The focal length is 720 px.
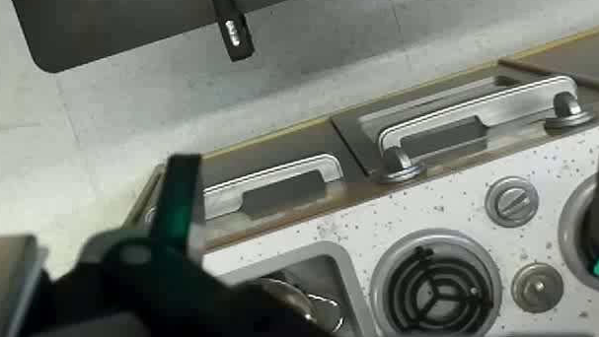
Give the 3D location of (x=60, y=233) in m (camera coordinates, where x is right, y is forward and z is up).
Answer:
(-0.416, 1.264, -0.111)

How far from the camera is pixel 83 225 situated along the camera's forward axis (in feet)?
4.153

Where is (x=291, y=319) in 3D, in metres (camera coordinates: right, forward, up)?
(-0.001, 0.094, -0.019)

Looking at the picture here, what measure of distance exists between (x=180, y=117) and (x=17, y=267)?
1152 mm

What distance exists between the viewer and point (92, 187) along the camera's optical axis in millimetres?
1251

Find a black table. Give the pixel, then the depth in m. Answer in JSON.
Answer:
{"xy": [80, 7], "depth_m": 0.537}

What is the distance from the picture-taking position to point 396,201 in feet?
2.459

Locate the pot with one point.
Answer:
(287, 295)

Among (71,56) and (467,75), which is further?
(467,75)

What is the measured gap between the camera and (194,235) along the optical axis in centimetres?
13.1

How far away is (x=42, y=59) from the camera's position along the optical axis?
0.545 m

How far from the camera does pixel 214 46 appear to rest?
1.229m

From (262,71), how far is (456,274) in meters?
0.607

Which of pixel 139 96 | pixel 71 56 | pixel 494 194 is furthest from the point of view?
pixel 139 96

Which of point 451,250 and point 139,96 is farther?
point 139,96

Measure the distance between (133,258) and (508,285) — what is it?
2.328 feet

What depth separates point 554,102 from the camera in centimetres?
87.7

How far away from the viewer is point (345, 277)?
0.767 metres

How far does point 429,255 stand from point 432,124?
186 mm
